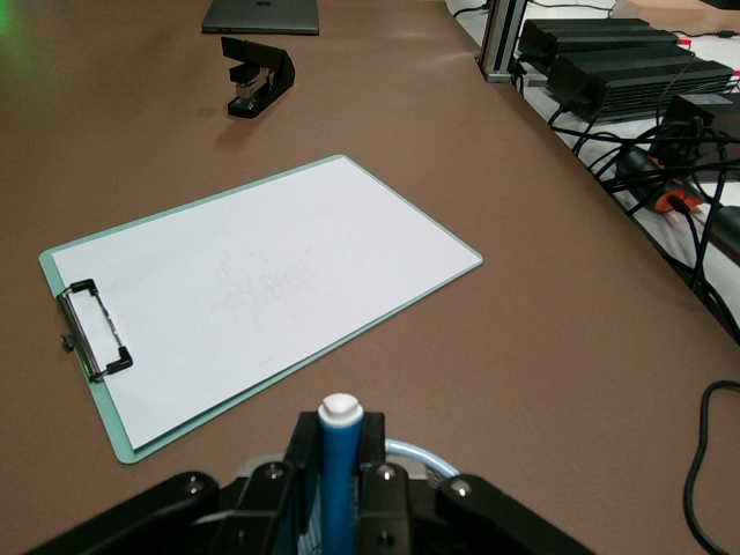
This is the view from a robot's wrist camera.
hey which is further back, the blue marker seen at <341, 475> or the point at <14, 384>
Return JSON. -> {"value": "point at <14, 384>"}
How much distance separates the camera from the point at <540, 411>? Measure in millimeters. Roughly is fine. Return JSON. -> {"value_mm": 293}
What's the camera depth reading for the point at <435, 167>? Measure in millimeters. Roughly is fine. Return JSON. -> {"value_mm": 509}
